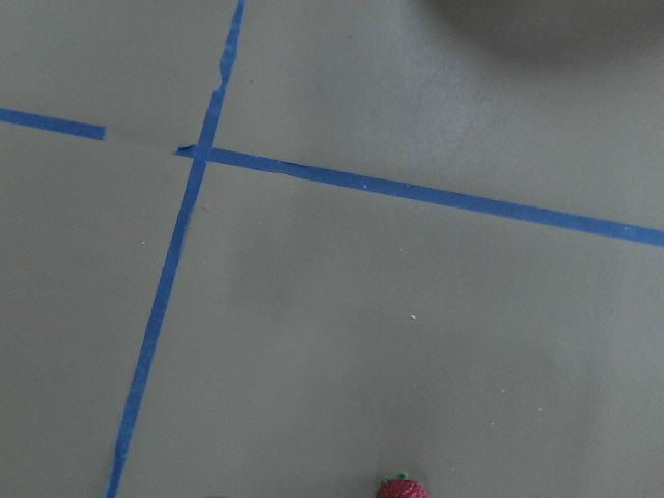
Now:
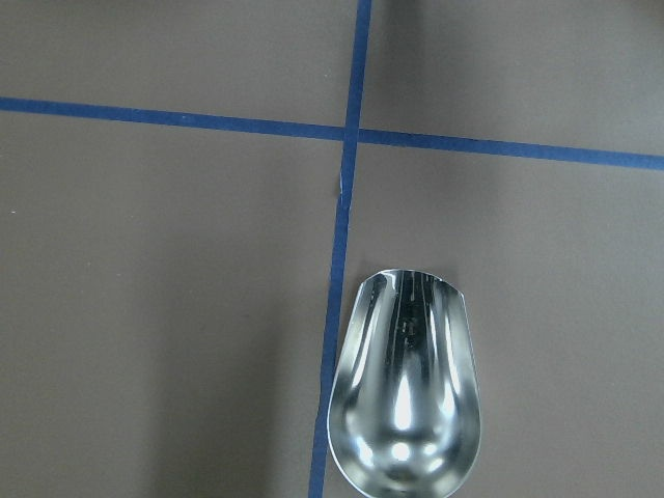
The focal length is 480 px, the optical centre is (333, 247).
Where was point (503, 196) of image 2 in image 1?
out of view
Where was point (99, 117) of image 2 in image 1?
[524, 218]
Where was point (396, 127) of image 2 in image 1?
out of view
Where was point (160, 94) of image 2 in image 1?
[599, 199]
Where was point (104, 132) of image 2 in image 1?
[529, 236]
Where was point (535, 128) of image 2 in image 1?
out of view
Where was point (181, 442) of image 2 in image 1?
out of view
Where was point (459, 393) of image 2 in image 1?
out of view
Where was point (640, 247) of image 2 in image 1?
out of view
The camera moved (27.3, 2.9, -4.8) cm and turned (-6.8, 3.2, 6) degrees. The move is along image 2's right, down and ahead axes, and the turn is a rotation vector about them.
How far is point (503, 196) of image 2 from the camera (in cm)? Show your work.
Same point in image 1: out of view, so can't triangulate
Depth ≈ 34.7 cm
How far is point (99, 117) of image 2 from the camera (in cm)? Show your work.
Same point in image 1: (524, 218)
Lens distortion: small
With the camera's turn undone = (524, 218) rotated by (6.8, -3.2, -6) degrees = (489, 143)
Parallax in x = 489 - 99 = 390 px
Pixels from centre = 489 - 333 = 156 px
Depth = (focal length × move right - pixels from centre × move ahead) / parallax = (480 × 27.3 - 156 × (-4.8)) / 390 = (13104 - (-748.8)) / 390 = 13852.8 / 390 = 35.5 cm
